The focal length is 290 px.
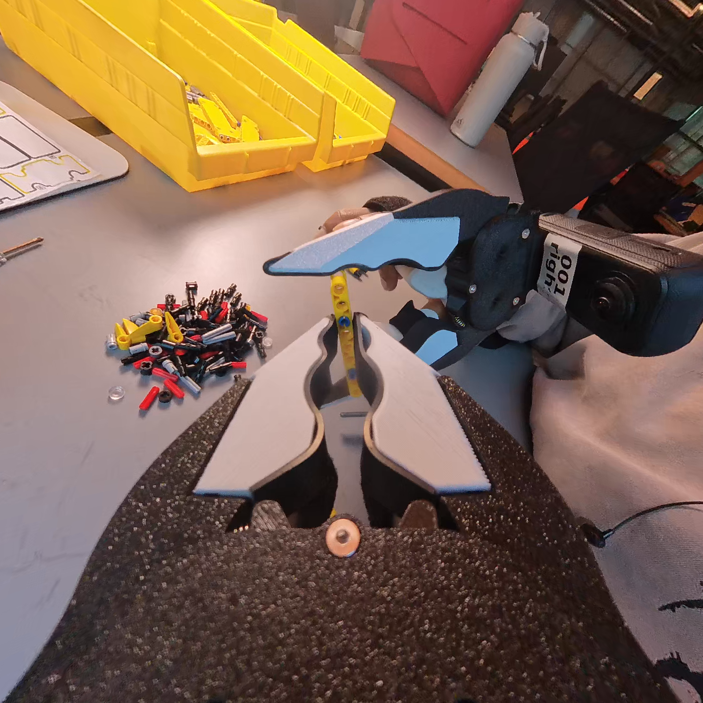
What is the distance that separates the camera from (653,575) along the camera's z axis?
17.7 cm

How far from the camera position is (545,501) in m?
0.062

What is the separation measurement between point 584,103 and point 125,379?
154.6 cm

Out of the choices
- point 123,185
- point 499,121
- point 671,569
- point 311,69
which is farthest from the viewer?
point 499,121

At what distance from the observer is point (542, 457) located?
272 mm

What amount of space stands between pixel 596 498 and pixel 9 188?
500 mm

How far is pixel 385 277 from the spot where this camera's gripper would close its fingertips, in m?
0.100

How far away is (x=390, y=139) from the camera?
59.9 centimetres

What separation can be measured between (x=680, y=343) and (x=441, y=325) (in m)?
0.106

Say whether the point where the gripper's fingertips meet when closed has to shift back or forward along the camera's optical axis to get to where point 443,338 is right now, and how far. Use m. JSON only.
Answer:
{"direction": "forward", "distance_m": 0.041}

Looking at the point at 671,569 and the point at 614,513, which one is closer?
the point at 671,569

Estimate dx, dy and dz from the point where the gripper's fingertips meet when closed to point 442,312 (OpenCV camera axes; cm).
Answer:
(6.4, -1.3, 5.5)

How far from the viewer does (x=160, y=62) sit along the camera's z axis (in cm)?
23.4

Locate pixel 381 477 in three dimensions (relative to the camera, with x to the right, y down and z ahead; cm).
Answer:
(0.7, 3.1, 7.2)

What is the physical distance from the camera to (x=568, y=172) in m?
0.958

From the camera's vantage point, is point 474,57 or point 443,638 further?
point 474,57

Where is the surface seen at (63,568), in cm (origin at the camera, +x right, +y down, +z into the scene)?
(-13.3, 10.1, 13.7)

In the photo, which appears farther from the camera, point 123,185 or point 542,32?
point 542,32

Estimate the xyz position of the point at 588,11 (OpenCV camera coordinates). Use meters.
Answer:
(3.227, -4.628, 4.015)

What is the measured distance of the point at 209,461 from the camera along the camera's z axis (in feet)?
0.228

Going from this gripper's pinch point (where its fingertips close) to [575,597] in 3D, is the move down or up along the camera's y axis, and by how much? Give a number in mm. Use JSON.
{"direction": "down", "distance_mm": 55}

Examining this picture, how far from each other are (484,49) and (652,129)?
0.538 meters

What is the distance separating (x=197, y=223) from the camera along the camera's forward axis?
0.977ft

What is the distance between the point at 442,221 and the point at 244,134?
389 mm

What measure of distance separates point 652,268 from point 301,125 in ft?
1.459

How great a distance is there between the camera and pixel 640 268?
121mm

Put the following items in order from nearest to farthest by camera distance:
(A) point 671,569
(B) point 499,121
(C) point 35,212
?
(A) point 671,569 → (C) point 35,212 → (B) point 499,121
